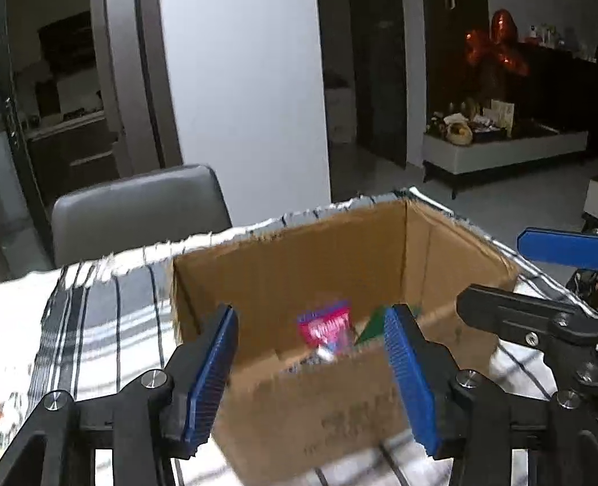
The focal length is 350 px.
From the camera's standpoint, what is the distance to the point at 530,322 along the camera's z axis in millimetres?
100

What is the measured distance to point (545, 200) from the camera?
2.11m

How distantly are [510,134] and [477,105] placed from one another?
0.34 m

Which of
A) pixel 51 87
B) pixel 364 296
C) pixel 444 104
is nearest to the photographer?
pixel 364 296

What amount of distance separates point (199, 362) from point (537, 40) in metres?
3.42

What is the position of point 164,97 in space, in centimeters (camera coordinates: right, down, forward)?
(-49.8, -52.5, 114.4)

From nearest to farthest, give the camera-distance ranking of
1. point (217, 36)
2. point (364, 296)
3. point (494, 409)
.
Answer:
point (494, 409), point (364, 296), point (217, 36)

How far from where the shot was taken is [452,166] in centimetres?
216.7

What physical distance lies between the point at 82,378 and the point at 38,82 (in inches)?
141.95

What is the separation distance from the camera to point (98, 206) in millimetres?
607

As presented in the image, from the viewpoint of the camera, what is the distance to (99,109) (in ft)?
8.81

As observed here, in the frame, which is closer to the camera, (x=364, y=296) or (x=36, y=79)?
(x=364, y=296)

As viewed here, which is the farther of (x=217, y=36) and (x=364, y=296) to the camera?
(x=217, y=36)

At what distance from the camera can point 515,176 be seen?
252.8 cm

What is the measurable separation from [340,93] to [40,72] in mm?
3081

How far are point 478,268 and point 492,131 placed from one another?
2.41 m

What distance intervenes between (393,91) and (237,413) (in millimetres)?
2966

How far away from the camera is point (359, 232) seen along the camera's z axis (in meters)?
0.32

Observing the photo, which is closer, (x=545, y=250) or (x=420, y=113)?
(x=545, y=250)

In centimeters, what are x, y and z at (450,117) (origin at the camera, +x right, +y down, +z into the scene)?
(104.9, -86.3, 216.3)

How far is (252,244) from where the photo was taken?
290mm

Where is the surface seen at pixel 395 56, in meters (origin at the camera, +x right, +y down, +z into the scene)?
(0.775, -1.508, 2.493)

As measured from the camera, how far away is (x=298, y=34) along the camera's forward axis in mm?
1171
